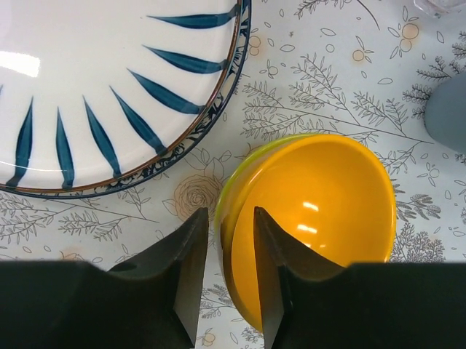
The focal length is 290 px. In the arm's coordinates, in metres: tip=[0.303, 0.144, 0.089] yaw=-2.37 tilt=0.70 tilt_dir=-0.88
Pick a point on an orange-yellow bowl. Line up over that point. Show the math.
Orange-yellow bowl: at (322, 185)
Spot straight below the gripper: (230, 214)
Error right in the image ≈ 0.066 m
Error up in the image ≈ 0.006 m
Image right, in the arm's axes = (cos(yaw), sin(yaw)) = (cos(-2.37), sin(-2.37)) = (-0.717, -0.697)
Image up, in the arm's axes = (-sin(yaw), cos(yaw)) = (0.697, -0.717)
Move = error right × image right + error up × image up = 0.066 × (-0.717, -0.697) + 0.006 × (0.697, -0.717) = (-0.043, -0.050) m
New position = tip + move = (0.303, 0.144) + (-0.043, -0.050) = (0.260, 0.094) m
Distance to move = √((-0.043)² + (-0.050)²) = 0.066 m
Lined up already (within 0.02 m)? 0.066 ≥ 0.02, so no
